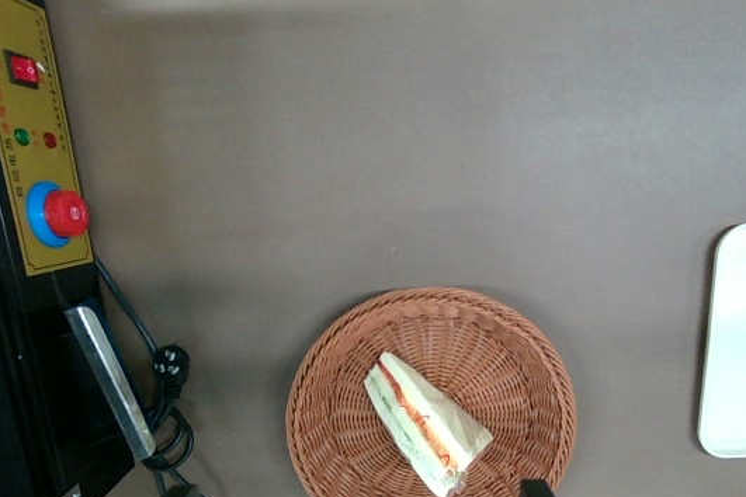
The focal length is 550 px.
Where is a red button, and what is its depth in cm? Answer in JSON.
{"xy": [66, 212], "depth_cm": 47.5}
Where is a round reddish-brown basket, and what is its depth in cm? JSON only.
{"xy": [469, 344], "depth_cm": 57.1}
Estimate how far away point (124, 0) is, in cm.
50.4
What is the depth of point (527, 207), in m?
0.556
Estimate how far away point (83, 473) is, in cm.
50.3
